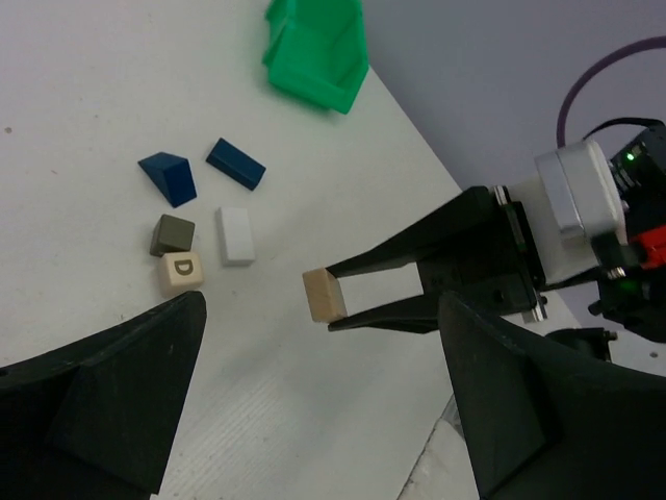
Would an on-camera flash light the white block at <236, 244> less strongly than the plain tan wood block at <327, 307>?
Yes.
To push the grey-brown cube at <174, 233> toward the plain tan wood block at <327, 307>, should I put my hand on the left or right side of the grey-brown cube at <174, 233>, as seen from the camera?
Left.
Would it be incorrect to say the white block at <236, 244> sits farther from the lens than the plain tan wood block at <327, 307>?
No.
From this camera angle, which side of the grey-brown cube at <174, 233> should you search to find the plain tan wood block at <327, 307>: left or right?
Right.
